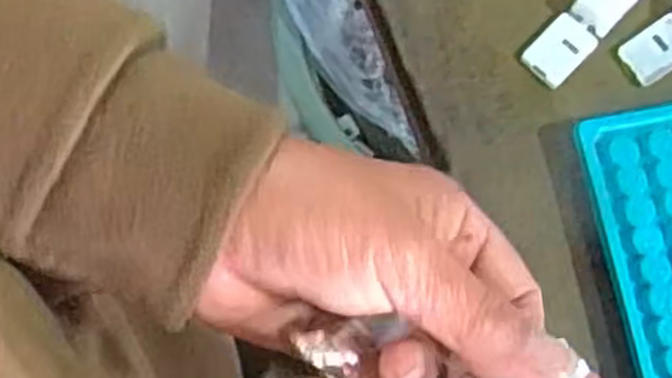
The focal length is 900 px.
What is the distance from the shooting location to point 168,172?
0.245 m

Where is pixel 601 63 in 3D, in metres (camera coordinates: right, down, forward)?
(0.105, -0.050, 0.357)

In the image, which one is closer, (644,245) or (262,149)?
(262,149)

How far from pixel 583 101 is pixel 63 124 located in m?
0.204

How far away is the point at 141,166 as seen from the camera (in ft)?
0.810

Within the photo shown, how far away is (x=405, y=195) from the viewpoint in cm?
26.6

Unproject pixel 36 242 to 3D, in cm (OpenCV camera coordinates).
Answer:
(-8.8, 1.6, 26.1)

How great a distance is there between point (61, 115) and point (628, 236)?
0.208 metres

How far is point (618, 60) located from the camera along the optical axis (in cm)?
35.7

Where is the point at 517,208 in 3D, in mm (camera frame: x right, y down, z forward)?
(70, 7, 347)

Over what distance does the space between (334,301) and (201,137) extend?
6.0 centimetres

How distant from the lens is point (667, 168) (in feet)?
1.117

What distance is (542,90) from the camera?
0.355 metres

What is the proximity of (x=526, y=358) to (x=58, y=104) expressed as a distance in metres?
0.148

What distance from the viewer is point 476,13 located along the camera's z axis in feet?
1.178

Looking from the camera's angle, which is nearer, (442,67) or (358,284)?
(358,284)

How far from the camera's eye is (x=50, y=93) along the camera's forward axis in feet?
0.807

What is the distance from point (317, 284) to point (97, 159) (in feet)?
0.230

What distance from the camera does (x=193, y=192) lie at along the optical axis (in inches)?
9.61

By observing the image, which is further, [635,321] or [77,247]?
[635,321]

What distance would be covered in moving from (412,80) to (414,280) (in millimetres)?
129
